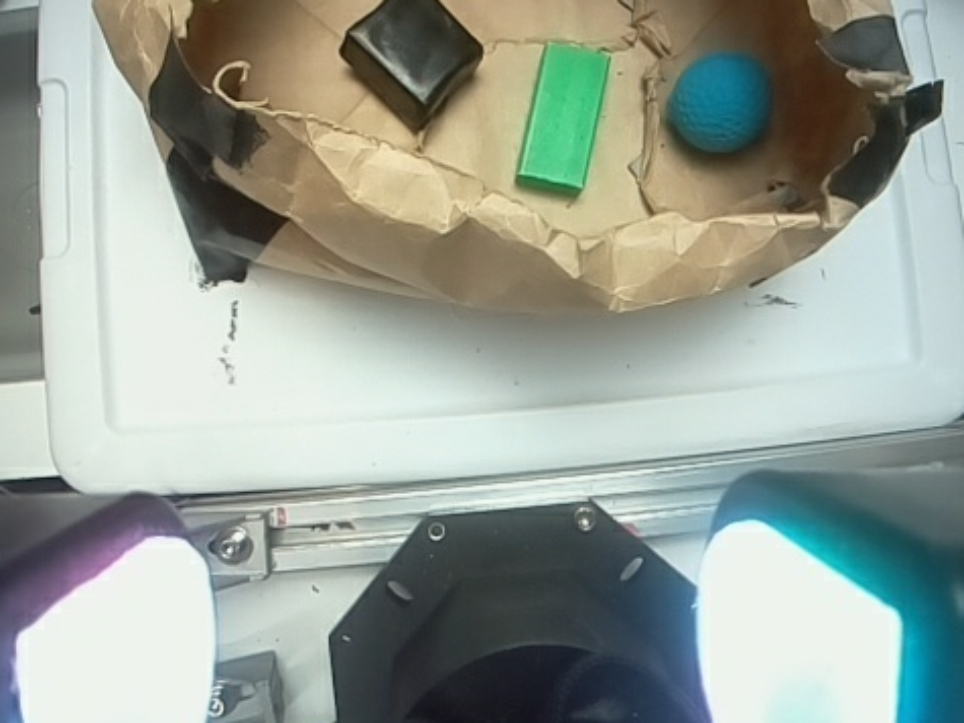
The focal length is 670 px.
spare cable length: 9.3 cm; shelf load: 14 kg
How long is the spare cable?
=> 9.3 cm
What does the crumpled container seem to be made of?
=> Brown paper
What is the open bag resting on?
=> A white plastic surface
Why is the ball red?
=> The ball isn't red; it's blue.
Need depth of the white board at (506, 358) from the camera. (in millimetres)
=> 295mm
